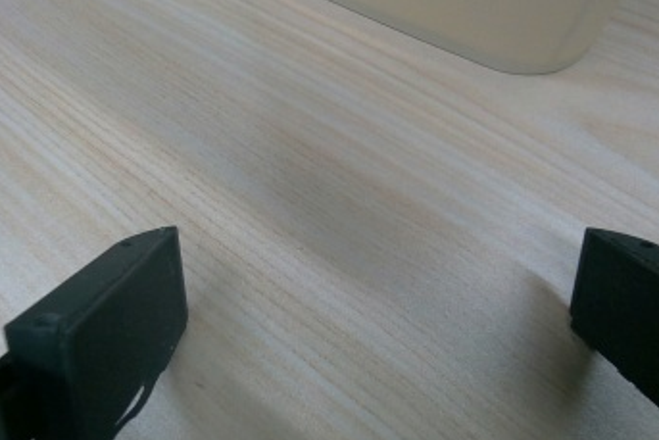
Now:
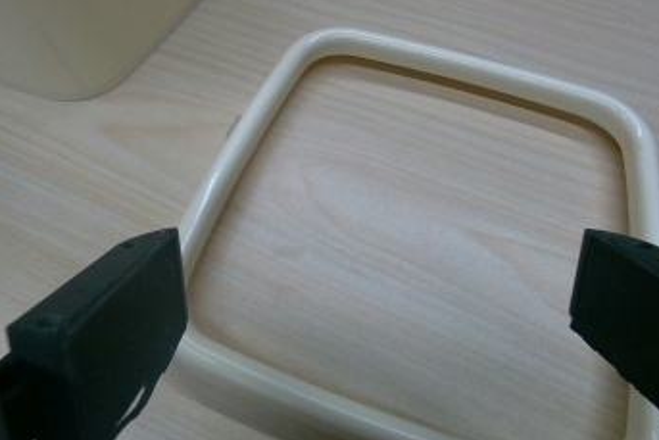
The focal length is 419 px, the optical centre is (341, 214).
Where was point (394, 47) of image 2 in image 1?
out of view
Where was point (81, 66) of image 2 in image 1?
[581, 27]
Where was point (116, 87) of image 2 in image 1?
[574, 63]
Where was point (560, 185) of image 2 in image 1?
out of view
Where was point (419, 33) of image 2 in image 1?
out of view
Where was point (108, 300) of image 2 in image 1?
on the gripper
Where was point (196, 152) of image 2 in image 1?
out of view
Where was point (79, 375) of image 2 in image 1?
on the gripper
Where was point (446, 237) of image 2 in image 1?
out of view
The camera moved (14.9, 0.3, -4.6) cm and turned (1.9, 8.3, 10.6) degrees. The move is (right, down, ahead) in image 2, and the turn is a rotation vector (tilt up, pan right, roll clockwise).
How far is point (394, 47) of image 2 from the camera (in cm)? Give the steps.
Same point in image 1: out of view, so can't triangulate
Depth by eye ~ 19.2 cm
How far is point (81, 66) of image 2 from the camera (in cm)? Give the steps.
Same point in image 1: (581, 27)
Lens distortion: small
Without the rotation = (581, 27) rotated by (-1.9, -8.3, -10.6) degrees = (470, 22)
Disparity in x = 470 - 81 = 389 px
Pixels from centre = 470 - 341 = 129 px
Depth = (focal length * move right - pixels from centre * move ahead) / disparity = (419 * 14.9 - 129 * (-4.6)) / 389 = (6243.1 - (-593.4)) / 389 = 6836.5 / 389 = 17.6 cm
